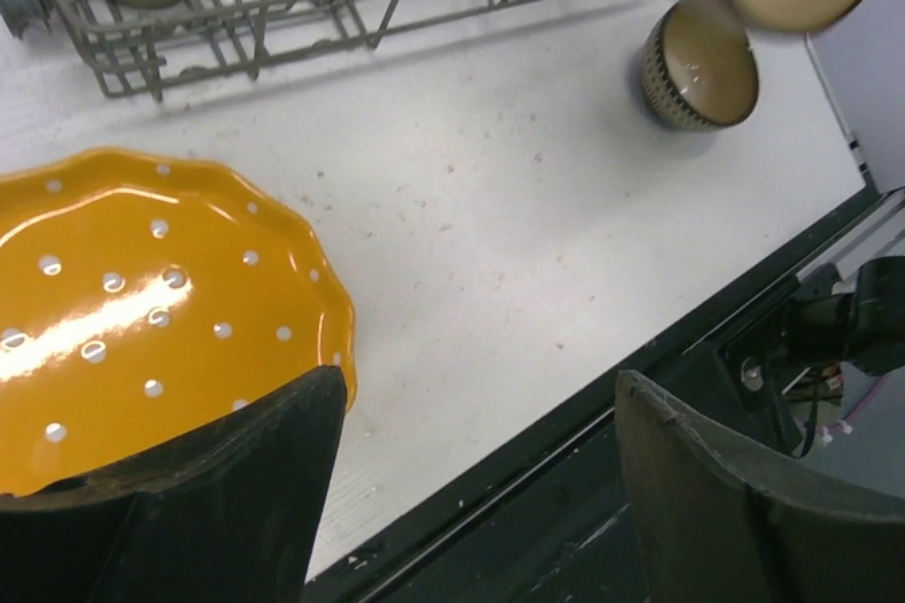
(1) To line up with the orange white-dotted scalloped plate @ (140,298), should the gripper sidestep left or right?
Solution: Left.
(2) State whether the gripper appears to the left or right of the dish rack @ (251,31) in the photo.
Solution: Right.
(3) Quick one: in the image, is the orange white-dotted scalloped plate @ (140,298) down or up from the dish rack @ (251,31)?
Solution: Down.
(4) Would the fingertips overshoot the level of the dish rack @ (251,31) were the gripper moved 73 cm forward along its axis?
Solution: Yes.
